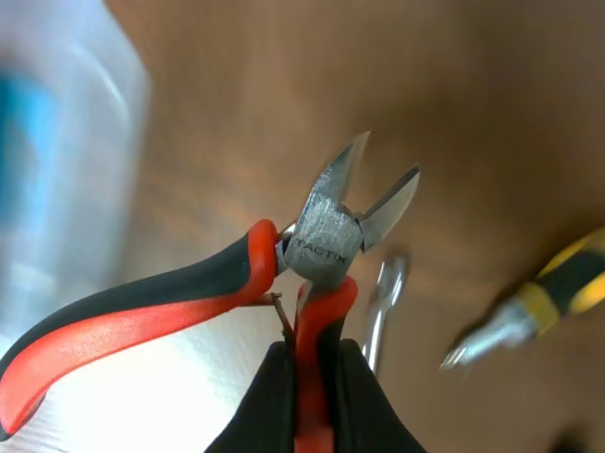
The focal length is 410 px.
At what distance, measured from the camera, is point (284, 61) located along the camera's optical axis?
234mm

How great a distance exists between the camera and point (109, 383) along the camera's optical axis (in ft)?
0.762

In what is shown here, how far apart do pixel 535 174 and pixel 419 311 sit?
107 mm

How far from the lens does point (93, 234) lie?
231 mm

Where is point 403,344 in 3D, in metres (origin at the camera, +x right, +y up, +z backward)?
(0.059, -0.069, -0.237)

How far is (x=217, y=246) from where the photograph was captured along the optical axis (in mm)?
233

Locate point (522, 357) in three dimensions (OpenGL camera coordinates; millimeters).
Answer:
(131, -78, -240)

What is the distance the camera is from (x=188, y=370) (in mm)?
234

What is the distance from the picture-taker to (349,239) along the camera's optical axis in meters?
0.080

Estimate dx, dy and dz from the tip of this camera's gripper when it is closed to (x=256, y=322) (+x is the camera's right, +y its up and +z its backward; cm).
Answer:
(-2.7, -2.1, -14.0)

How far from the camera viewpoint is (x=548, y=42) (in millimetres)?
238

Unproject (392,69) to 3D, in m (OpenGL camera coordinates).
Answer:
(0.052, 0.091, -0.236)

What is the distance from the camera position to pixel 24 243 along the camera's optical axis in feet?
0.749

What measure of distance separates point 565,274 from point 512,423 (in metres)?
0.096

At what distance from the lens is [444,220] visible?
23.8 cm

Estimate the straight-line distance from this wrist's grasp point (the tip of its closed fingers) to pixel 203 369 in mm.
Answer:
158

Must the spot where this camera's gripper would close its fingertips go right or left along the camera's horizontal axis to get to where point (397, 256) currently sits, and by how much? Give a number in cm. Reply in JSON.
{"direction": "right", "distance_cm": 5.4}

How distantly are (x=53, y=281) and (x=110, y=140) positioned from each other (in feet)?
0.280

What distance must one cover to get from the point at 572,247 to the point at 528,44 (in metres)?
0.122

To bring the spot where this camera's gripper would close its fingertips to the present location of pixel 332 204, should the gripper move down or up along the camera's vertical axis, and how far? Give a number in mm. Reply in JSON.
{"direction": "up", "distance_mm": 39}

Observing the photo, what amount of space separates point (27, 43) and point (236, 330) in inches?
7.85

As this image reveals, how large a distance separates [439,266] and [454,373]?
0.210 feet
